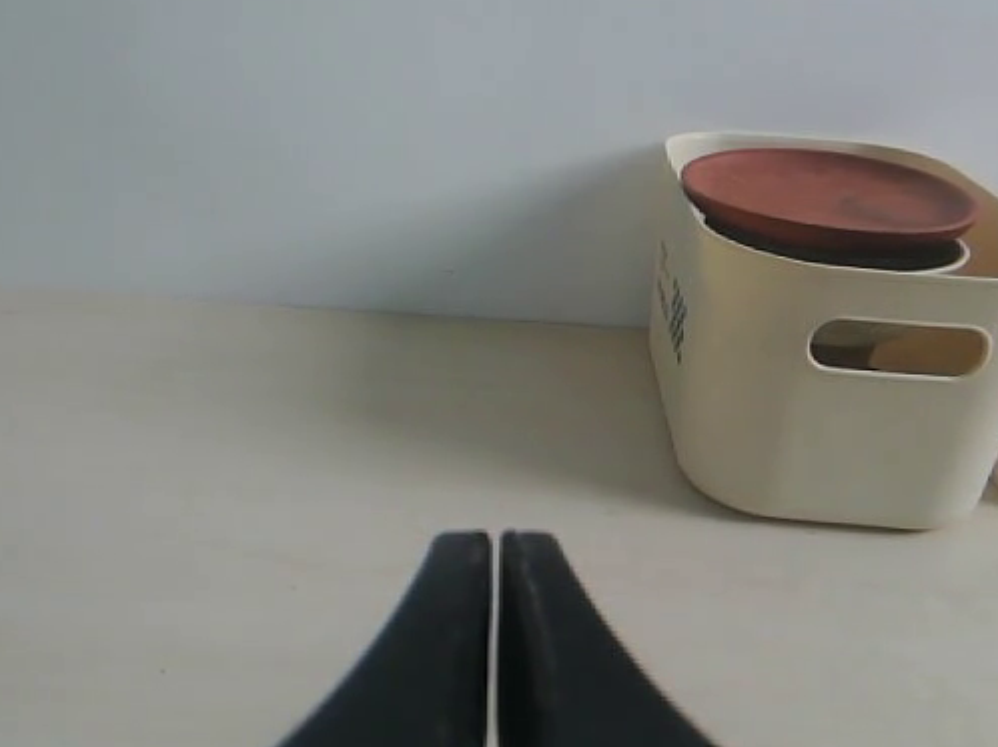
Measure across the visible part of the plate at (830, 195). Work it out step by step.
Actual size: about 14.3 cm
Opposite edges: (687, 195), (975, 205)
Size in the image = sqrt((975 - 687)^2 + (205 - 195)^2) = 288 px
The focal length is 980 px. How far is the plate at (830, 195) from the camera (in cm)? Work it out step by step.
Distance from the camera = focal length * actual size / size in the image = 980 * 14.3 / 288 = 48.7 cm
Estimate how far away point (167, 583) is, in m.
0.420
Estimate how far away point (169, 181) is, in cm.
61.4
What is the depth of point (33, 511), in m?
0.457
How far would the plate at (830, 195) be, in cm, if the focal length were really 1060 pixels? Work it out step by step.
Distance from the camera = focal length * actual size / size in the image = 1060 * 14.3 / 288 = 52.6 cm
